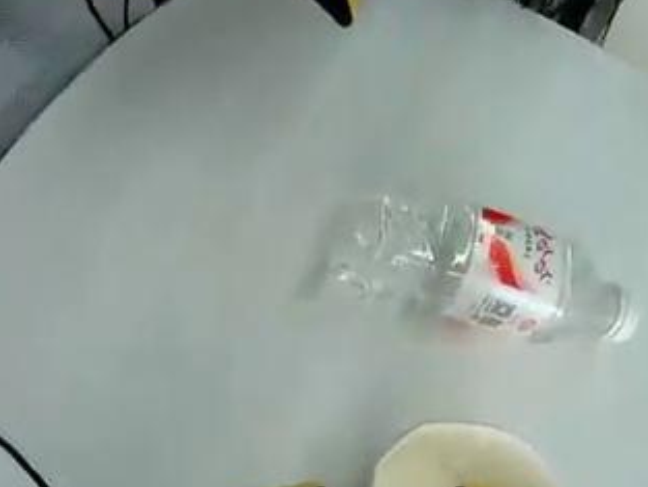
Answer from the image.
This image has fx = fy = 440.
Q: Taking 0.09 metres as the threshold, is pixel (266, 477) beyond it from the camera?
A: Yes
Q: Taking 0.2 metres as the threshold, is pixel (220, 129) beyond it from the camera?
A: Yes
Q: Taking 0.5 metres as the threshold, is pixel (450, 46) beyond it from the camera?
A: No
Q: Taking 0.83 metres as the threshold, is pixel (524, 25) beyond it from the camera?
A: No
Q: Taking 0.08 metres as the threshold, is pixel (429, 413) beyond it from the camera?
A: Yes
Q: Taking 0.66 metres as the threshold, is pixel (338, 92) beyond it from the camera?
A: No
